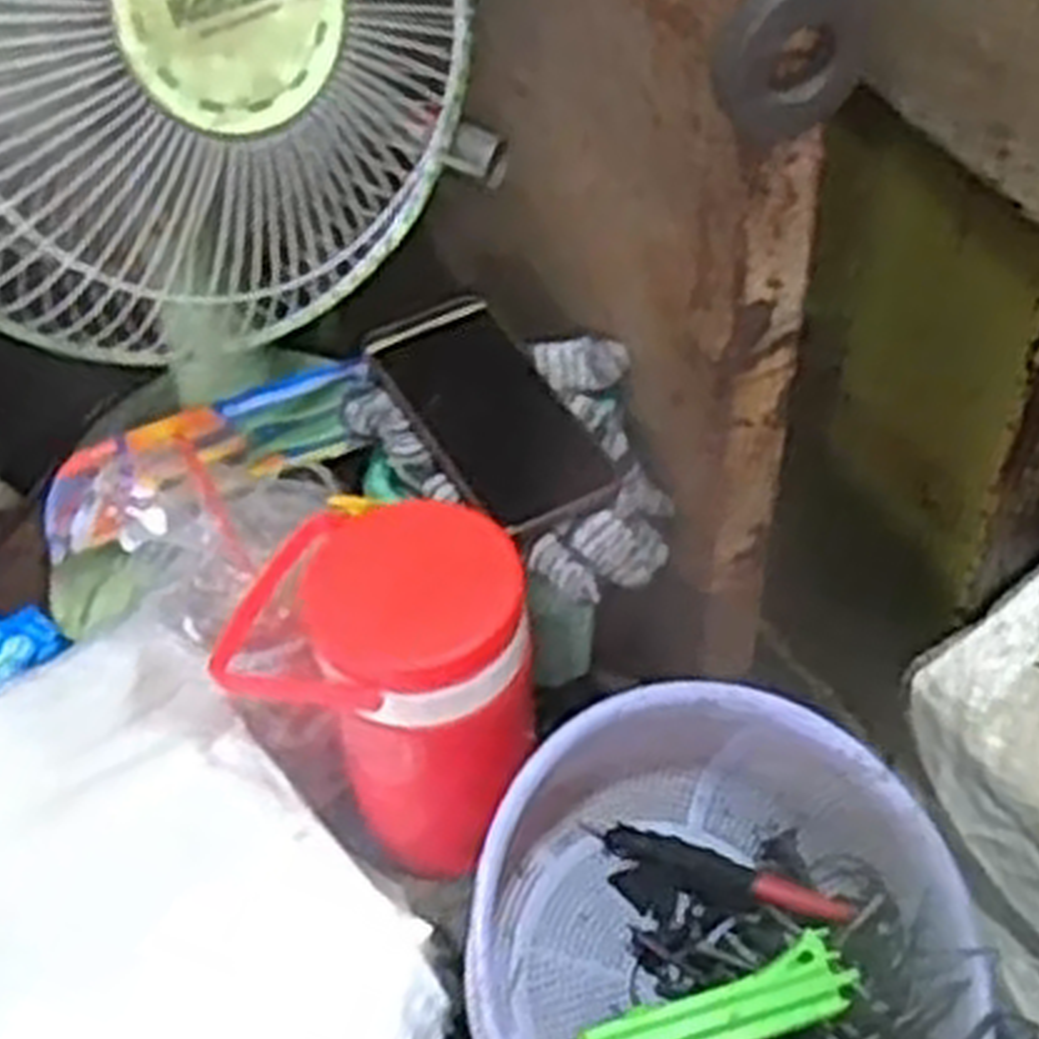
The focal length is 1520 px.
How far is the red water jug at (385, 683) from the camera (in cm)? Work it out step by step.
Edges: (418, 499), (421, 877)
Real span ≈ 20.2 cm
Apparent span = √((421 - 418)² + (877 - 499)²) = 378 px
Depth = focal length · real span / apparent span = 1520 · 20.2 / 378 = 81.2 cm
